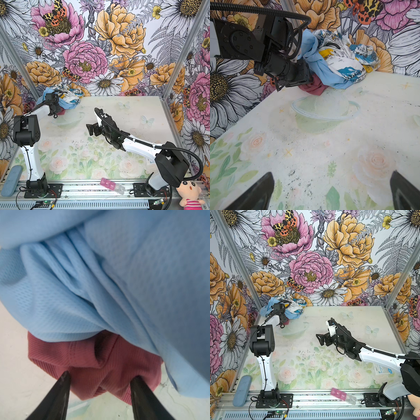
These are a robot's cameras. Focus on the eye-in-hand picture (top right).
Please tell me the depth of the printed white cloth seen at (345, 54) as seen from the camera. 42.9cm
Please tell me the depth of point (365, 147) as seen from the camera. 28.2cm
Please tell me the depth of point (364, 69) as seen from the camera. 43.9cm
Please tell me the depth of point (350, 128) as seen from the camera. 33.1cm
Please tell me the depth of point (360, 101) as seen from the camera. 38.5cm
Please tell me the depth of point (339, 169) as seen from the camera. 27.2cm
